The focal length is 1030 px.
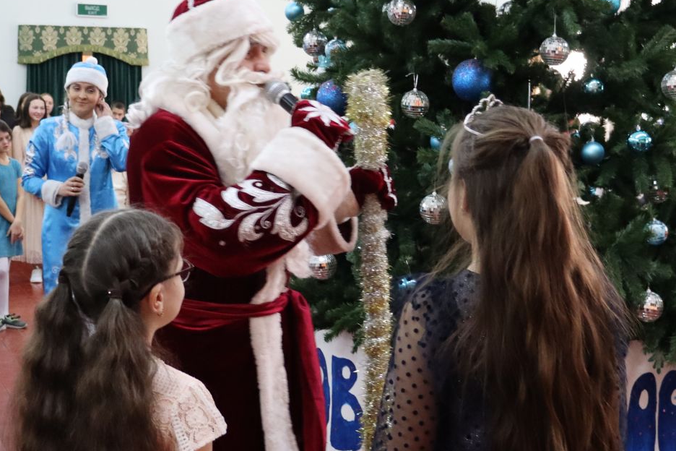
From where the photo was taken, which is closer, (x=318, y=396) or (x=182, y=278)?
(x=182, y=278)

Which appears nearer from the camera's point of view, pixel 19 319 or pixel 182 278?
pixel 182 278

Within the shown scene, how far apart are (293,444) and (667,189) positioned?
5.19ft

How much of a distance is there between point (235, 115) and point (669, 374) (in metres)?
1.90

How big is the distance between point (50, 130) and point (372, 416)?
3336mm

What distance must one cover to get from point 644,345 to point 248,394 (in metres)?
1.54

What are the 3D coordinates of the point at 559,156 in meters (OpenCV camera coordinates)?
(0.32, -0.10, 1.49)

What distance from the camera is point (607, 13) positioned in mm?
3240

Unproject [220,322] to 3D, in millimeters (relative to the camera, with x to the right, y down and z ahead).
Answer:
(-259, 216, 2301)

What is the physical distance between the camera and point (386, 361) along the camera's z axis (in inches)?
94.2

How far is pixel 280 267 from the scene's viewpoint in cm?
237

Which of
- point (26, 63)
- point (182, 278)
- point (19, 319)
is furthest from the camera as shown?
point (26, 63)

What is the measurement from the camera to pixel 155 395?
159cm

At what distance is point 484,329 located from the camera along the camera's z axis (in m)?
1.46

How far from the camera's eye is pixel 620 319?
62.3 inches

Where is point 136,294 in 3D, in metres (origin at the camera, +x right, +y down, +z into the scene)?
(-0.31, 0.11, 1.62)

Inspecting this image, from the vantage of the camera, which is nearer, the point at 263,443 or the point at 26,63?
the point at 263,443

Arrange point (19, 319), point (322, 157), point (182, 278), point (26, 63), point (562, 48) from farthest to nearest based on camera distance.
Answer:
point (26, 63)
point (19, 319)
point (562, 48)
point (322, 157)
point (182, 278)

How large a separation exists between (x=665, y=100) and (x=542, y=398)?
2124 millimetres

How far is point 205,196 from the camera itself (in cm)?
216

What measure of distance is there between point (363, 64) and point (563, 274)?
211cm

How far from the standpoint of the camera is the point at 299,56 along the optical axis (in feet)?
45.1

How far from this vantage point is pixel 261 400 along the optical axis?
2.34 metres
